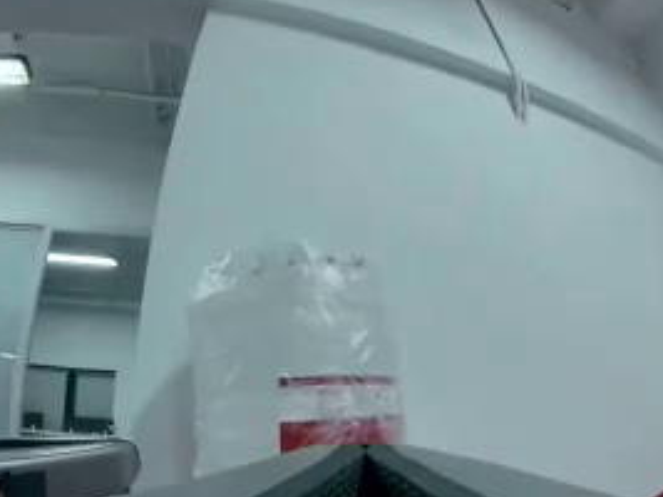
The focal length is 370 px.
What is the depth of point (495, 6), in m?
1.343
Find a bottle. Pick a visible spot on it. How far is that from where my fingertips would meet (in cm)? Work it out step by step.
Where the fingertips would meet: at (345, 428), depth ≈ 10.7 cm
Bottle: at (291, 359), depth ≈ 35.9 cm
Ahead = object depth - fingertip depth = 35.9 - 10.7 = 25.2 cm
Right of the fingertips ≈ -6.9 cm
Down from the fingertips ≈ 5.3 cm
Straight-line distance = √(ahead² + right² + down²) = √(25.2² + (-6.9)² + 5.3²) = 26.7 cm
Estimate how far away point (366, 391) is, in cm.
37.5
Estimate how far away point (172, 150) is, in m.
0.675
